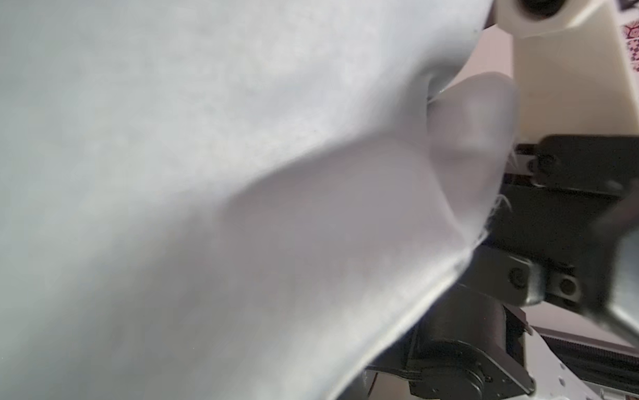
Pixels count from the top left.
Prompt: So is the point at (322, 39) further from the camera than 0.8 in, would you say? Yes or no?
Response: Yes.

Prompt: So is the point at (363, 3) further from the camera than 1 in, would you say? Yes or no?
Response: Yes.

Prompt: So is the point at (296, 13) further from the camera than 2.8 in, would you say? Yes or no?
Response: No.

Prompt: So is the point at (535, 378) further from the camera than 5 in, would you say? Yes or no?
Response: Yes.

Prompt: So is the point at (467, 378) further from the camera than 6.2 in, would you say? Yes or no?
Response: Yes.

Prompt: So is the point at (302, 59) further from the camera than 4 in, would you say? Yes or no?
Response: No.

